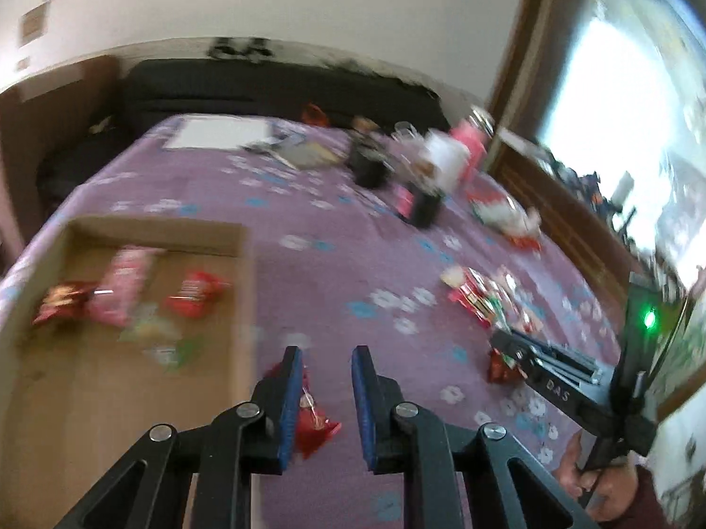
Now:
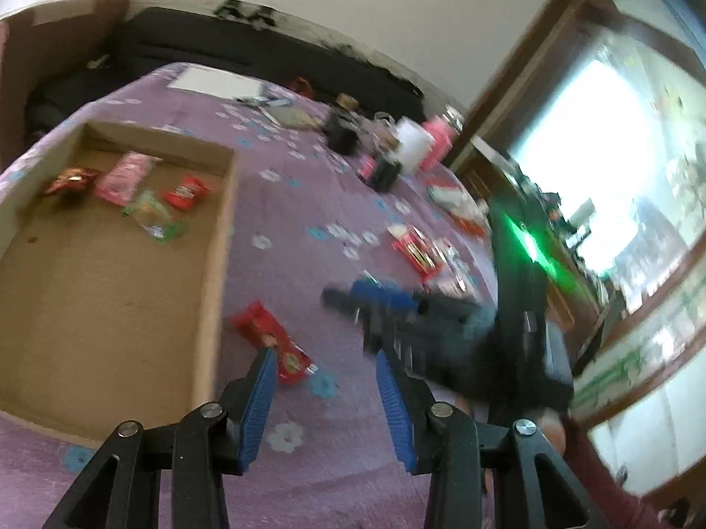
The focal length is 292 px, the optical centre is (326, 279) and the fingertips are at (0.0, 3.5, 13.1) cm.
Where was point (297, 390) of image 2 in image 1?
[359, 520]
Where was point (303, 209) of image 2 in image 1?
[339, 279]
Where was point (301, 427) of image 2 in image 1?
out of view
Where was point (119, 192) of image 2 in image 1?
[113, 310]
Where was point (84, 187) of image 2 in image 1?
[75, 310]
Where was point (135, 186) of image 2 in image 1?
[134, 297]
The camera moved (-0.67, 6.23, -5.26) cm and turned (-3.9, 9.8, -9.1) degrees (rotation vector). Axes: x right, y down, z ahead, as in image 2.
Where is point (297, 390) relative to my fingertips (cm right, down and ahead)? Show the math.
Same point in image 1: (359, 520)
Lens distortion: too large to triangulate
Depth by eye ~ 19.8 cm
Right of the camera ~ -2.1 cm
Down from the camera ~ 8.0 cm
From the fingertips = (right, down, depth) - fingertips = (-2.1, 8.0, 19.8) - (0.0, 3.5, 13.1) = (-2.1, 4.5, 6.7) cm
Between the fingers? no
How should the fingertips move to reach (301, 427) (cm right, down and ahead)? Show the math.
Same point in image 1: out of view, so can't triangulate
Depth by eye ~ 18.0 cm
Right of the camera ~ -1.7 cm
Down from the camera ~ 10.1 cm
From the fingertips = (right, down, depth) - fingertips = (-1.7, 10.1, 18.0) - (0.0, 3.5, 13.1) = (-1.7, 6.6, 4.9) cm
Between the fingers? no
